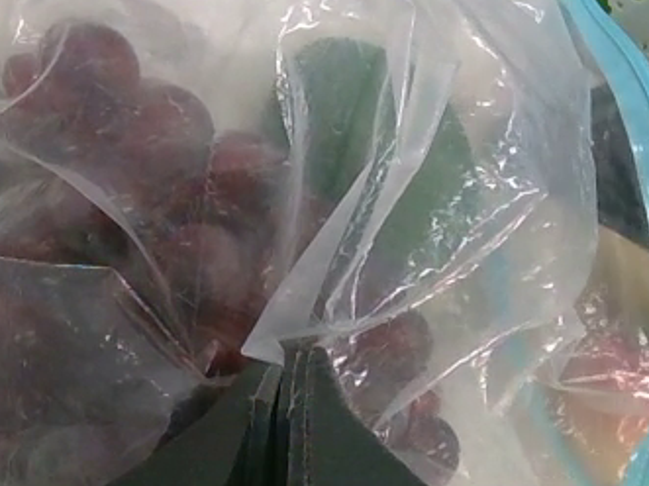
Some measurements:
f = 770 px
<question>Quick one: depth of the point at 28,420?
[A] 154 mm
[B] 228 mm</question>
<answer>A</answer>
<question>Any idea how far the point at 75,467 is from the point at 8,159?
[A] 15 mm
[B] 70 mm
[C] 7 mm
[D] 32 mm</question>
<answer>B</answer>
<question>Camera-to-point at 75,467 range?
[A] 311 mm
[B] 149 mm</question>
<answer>B</answer>
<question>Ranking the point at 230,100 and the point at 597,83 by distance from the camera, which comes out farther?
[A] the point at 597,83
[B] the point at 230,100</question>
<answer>A</answer>
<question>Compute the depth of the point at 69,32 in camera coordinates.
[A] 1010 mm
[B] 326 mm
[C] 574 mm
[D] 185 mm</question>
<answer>D</answer>
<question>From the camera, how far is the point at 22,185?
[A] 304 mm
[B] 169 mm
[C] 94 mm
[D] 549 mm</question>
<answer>B</answer>
